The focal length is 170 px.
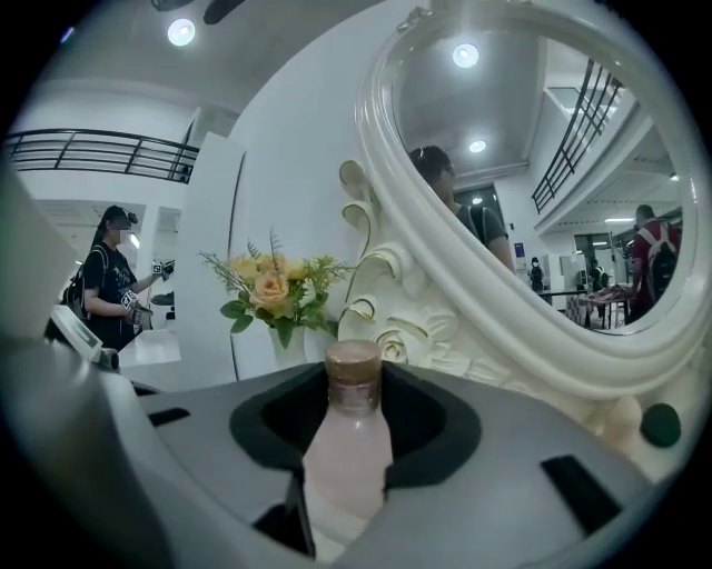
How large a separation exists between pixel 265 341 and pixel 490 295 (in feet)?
1.66

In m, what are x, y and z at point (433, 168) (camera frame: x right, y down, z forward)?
(0.078, -0.116, 0.142)

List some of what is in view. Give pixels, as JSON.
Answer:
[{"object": "small container", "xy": [347, 445]}]

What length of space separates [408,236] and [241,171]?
103.9 centimetres

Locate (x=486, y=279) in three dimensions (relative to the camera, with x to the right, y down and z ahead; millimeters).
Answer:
(97, -3, 106)

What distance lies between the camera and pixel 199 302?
1.879 feet

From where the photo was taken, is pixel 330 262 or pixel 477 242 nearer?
pixel 477 242

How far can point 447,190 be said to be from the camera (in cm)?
13.6

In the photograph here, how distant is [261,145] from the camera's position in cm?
55.8

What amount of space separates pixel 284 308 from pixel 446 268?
171 mm

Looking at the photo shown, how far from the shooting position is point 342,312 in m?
0.20

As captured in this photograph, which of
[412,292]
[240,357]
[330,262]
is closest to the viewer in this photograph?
[412,292]

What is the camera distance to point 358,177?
18.5 cm

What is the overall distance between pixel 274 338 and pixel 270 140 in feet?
2.36

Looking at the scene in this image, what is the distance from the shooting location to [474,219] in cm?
12.2

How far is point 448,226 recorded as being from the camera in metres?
0.12

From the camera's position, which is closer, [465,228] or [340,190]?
[465,228]

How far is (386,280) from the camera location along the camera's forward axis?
17.2 cm
